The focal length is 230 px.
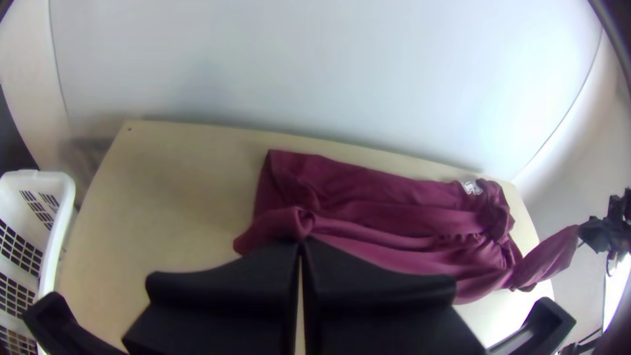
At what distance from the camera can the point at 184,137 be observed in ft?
1.12

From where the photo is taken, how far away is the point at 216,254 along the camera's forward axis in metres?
0.24

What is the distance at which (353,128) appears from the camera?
534 mm

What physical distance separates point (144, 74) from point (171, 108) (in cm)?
10.8

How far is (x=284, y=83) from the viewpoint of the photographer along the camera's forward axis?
0.43 m

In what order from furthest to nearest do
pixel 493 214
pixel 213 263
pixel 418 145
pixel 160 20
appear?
pixel 418 145 → pixel 493 214 → pixel 160 20 → pixel 213 263

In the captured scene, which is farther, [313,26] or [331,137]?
[331,137]

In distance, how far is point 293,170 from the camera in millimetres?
331

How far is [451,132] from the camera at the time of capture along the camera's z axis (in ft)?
1.81

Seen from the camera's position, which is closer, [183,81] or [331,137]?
[183,81]

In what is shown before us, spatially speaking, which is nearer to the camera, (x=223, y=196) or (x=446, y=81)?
(x=223, y=196)

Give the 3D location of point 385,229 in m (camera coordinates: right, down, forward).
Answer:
(0.128, 0.071, 0.315)

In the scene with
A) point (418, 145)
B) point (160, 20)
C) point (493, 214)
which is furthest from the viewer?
point (418, 145)

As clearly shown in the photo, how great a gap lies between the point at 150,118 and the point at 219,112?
7.34 inches

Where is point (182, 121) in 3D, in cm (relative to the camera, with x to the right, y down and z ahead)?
(-27.8, -14.2, 47.5)

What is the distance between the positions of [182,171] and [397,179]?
36.3cm

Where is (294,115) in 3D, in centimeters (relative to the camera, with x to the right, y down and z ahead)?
(-1.2, -14.9, 49.5)

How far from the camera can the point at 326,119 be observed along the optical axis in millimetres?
509

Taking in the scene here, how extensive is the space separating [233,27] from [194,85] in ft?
0.50

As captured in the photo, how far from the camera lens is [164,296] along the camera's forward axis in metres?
0.04

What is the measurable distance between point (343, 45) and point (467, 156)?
1.968ft

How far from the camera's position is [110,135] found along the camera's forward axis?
468mm

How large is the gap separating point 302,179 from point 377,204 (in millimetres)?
122
